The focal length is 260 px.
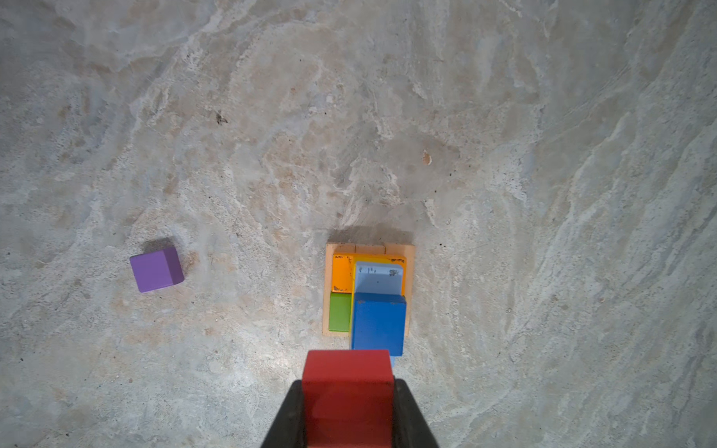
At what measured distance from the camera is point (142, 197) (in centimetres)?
22.3

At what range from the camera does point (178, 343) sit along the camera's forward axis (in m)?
0.23

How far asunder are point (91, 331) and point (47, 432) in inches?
4.33

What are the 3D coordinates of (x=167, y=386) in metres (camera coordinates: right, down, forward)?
(-0.179, 0.142, 0.230)

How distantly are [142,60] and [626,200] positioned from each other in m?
0.42

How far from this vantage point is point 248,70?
223 mm

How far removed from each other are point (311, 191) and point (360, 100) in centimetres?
8.2

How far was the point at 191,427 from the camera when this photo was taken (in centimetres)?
23.2

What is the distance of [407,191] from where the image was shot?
0.23 meters

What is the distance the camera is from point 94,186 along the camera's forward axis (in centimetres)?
22.1

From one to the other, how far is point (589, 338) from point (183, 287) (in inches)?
14.77

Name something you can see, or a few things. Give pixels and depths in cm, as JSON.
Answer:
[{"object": "blue cube", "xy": [378, 322], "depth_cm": 14.7}, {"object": "red cube", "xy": [349, 398], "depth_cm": 8.2}]

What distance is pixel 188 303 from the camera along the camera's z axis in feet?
0.75

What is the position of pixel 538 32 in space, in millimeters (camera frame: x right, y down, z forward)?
(146, -145, 232)

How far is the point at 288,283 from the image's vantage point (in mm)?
231
